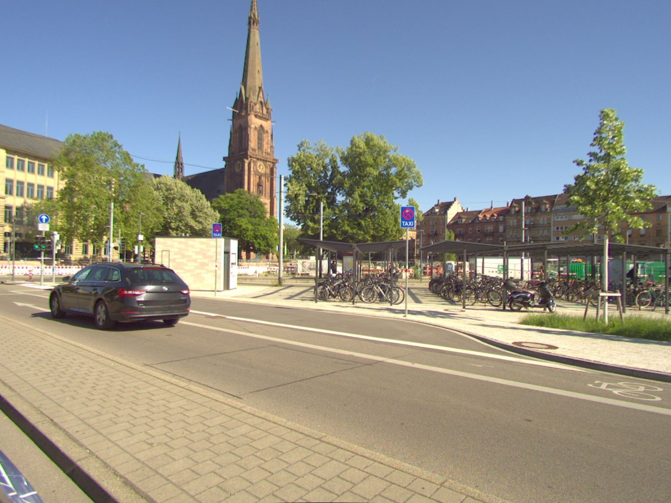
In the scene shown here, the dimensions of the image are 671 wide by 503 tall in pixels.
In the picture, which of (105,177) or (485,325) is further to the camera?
(105,177)

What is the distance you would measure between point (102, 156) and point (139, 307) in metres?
62.6

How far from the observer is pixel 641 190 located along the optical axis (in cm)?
1082

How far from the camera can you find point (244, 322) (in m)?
11.3

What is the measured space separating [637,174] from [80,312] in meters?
14.0

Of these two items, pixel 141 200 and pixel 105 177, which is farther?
pixel 141 200

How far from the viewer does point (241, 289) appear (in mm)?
25181

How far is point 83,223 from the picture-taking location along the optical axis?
57.9 meters

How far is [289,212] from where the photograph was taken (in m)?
62.6

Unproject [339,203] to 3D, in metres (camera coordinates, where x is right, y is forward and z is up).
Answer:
(0.59, 63.73, 7.13)

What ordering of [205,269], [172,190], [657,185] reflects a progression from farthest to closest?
[172,190] → [205,269] → [657,185]

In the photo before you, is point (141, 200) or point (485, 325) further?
point (141, 200)

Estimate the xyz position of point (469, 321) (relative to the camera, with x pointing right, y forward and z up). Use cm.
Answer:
(384, 1209, -196)

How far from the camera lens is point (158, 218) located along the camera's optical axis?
6513 cm

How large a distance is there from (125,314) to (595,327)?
11295mm

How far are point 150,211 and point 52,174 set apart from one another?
1508 centimetres

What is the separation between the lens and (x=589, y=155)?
12.0 metres

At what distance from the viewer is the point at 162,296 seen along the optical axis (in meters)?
8.78

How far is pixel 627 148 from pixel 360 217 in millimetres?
50158

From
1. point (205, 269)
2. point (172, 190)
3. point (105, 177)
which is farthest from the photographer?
point (172, 190)

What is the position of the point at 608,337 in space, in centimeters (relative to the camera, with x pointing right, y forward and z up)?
(604, 941, -186)

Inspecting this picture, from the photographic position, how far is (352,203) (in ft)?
189

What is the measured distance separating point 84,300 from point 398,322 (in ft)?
25.3
